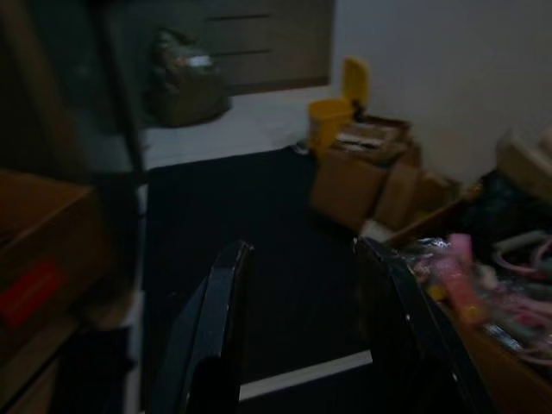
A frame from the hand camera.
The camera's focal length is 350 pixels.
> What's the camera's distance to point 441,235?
Roughly 92.1 centimetres.
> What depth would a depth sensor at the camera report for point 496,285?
Roughly 70.3 centimetres.
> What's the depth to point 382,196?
Roughly 118.3 centimetres.
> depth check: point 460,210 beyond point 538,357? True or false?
True.
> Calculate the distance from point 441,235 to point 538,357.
Roughly 37.6 centimetres.
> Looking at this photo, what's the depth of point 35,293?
Roughly 56.6 centimetres.
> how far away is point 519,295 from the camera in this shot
Roughly 68.3 centimetres.
